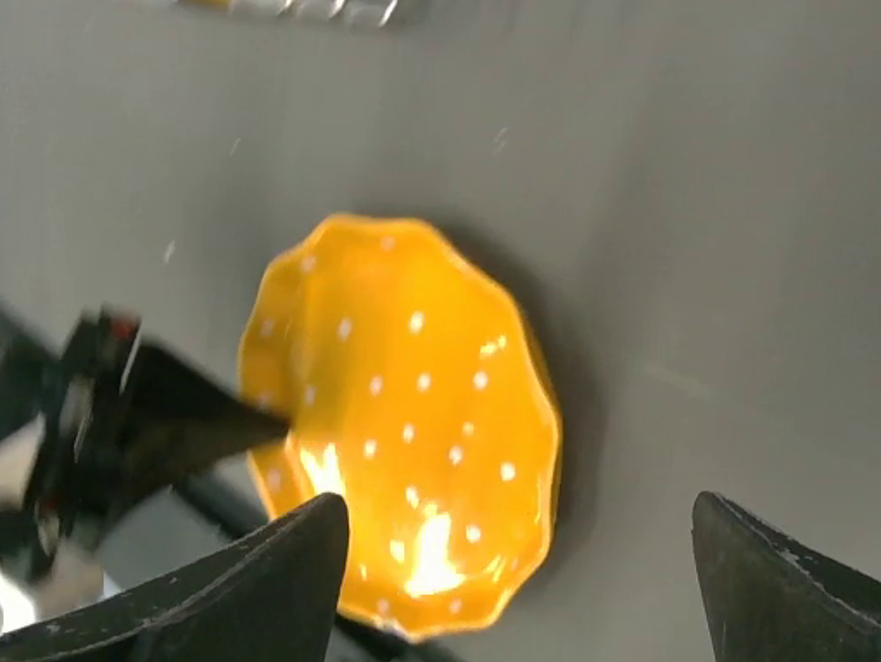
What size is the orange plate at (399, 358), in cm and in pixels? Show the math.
True size ≈ 19.1 cm
Opposite edges: (379, 221), (428, 635)
Size in the image = √((428 − 379)² + (635 − 221)²) = 417 px
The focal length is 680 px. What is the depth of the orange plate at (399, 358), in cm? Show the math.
Depth = focal length × true size ÷ size in the image = 680 × 19.1 ÷ 417 = 31.1 cm
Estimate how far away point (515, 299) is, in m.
0.283
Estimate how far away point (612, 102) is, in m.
0.245
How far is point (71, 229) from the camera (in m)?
0.457
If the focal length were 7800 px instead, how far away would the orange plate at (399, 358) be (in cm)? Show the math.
Depth = focal length × true size ÷ size in the image = 7800 × 19.1 ÷ 417 = 357.3 cm
